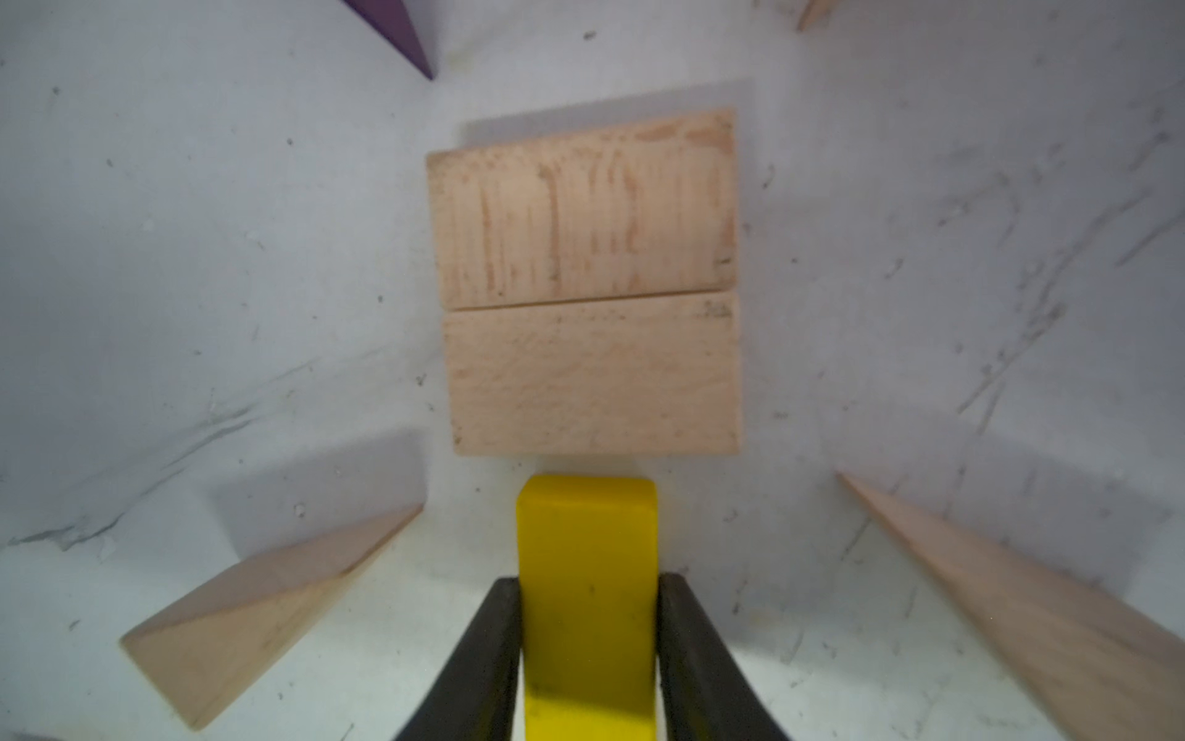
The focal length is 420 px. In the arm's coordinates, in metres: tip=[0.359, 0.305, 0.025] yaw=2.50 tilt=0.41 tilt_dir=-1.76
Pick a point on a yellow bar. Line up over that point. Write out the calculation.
Yellow bar: at (586, 520)
Where the gripper would land: (588, 601)
Offset right in the image ≈ 0.000 m
Offset up in the image ≈ 0.021 m
Image right, in the arm's axes = (cos(yaw), sin(yaw)) = (cos(2.50), sin(2.50)) = (-0.801, 0.598)
Image up, in the arm's axes = (-sin(yaw), cos(yaw)) = (-0.598, -0.801)
Move = offset right * image right + offset up * image up = 0.000 * (-0.801, 0.598) + 0.021 * (-0.598, -0.801) = (-0.013, -0.017) m
Target = tip + move = (0.359, 0.305) + (-0.013, -0.017) = (0.346, 0.288) m
Length of the move = sqrt((-0.013)^2 + (-0.017)^2) = 0.021 m
Lined up before moving (within 0.02 m)? 0.021 >= 0.02, so no
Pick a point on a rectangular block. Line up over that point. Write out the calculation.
Rectangular block: at (594, 214)
Where the gripper would land: (588, 601)
Offset right in the image ≈ 0.002 m
Offset up in the image ≈ 0.079 m
Image right, in the arm's axes = (cos(yaw), sin(yaw)) = (cos(2.50), sin(2.50)) = (-0.801, 0.598)
Image up, in the arm's axes = (-sin(yaw), cos(yaw)) = (-0.598, -0.801)
Move = offset right * image right + offset up * image up = 0.002 * (-0.801, 0.598) + 0.079 * (-0.598, -0.801) = (-0.049, -0.062) m
Target = tip + move = (0.359, 0.305) + (-0.049, -0.062) = (0.310, 0.243) m
Length of the move = sqrt((-0.049)^2 + (-0.062)^2) = 0.079 m
Lined up before moving (within 0.02 m)? 0.079 >= 0.02, so no
